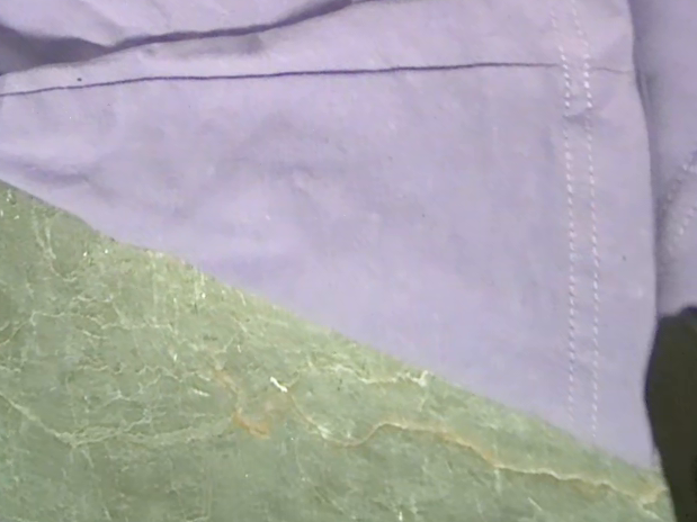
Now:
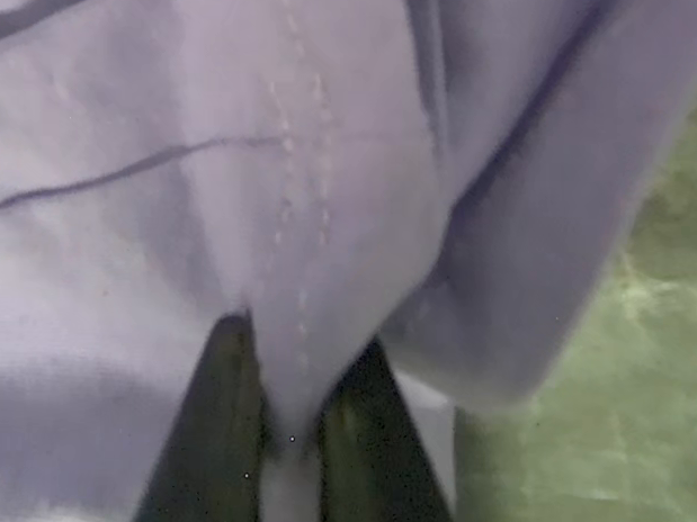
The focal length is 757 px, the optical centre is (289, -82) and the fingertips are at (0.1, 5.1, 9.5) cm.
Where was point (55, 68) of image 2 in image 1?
[433, 14]
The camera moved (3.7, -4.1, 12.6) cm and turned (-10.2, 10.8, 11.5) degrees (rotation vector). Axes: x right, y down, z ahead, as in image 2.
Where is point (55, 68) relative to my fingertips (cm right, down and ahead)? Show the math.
In image 1: (433, 14)
Lens distortion: small
With the camera's turn undone = (433, 14) rotated by (10.2, -10.8, -11.5) degrees = (291, -137)
Shift in x = 291 - 55 = 236 px
Pixels from centre = 291 - 289 = 2 px
Depth = (focal length * move right - pixels from centre * move ahead) / shift = (757 * 3.7 - 2 * 12.6) / 236 = (2800.9 - 25.2) / 236 = 2775.7 / 236 = 11.8 cm
Right of the camera = (x - centre x) * depth / focal length = (55 - 289) * 11.8 / 757 = -3.6 cm
Down from the camera = (y - centre y) * depth / focal length = (68 - (-82)) * 11.8 / 757 = 2.3 cm
Offset = (right, down, depth) - fingertips = (-3.6, 2.3, 11.8) - (0.1, 5.1, 9.5) = (-3.7, -2.8, 2.3) cm
Between the fingers? no
